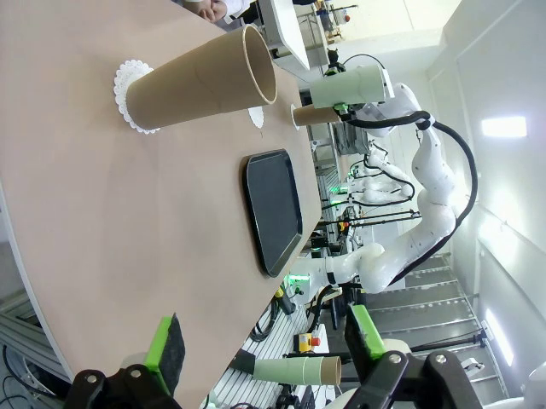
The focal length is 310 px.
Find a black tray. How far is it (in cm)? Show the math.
Position in the image: (268, 175)
Opposite edges: (263, 154), (285, 263)
Size in the image = √((285 - 263)² + (263 - 154)²) = 111 px
Real size ≈ 26.2 cm
Distance from the camera = focal length × real size / size in the image = 310 × 26.2 / 111 = 73.2 cm
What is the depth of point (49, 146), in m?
0.219
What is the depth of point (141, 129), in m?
0.338
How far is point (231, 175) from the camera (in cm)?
55.2
